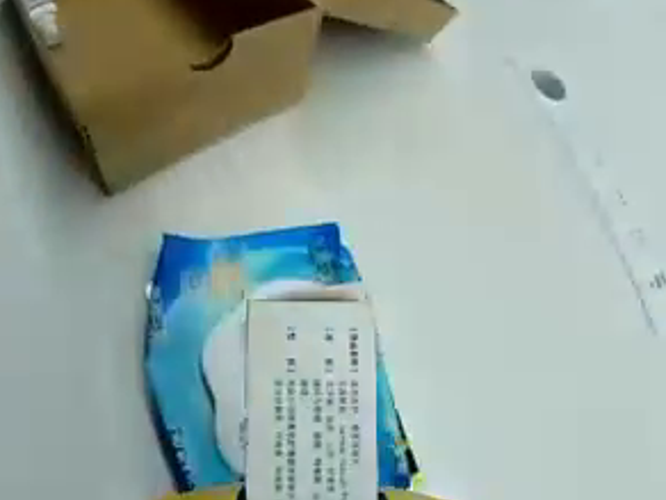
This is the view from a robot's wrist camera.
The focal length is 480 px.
The actual distance between point x=398, y=464 and point x=281, y=453 is close to 16 centimetres.
The front-to-back separation from point x=281, y=453 back to point x=491, y=119 is 29 centimetres.
Looking at point x=398, y=464 and point x=163, y=222, what sits nearer the lens is point x=398, y=464.
Depth comparison of point x=195, y=170 and point x=103, y=400: the farther is point x=195, y=170.
The camera is separated from point x=126, y=35 by 34 centimetres.
Going straight from point x=126, y=35 to point x=491, y=119 covers 31 centimetres.
